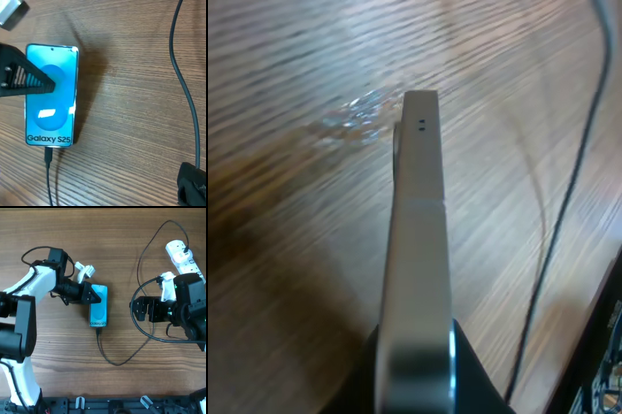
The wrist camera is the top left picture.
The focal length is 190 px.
How far forward until the jaws are level with the phone @ (57, 106) (centimeters)? Leave out the unit.
16.0
Tell me whether the phone @ (57, 106) is left or right of the end effector.
left
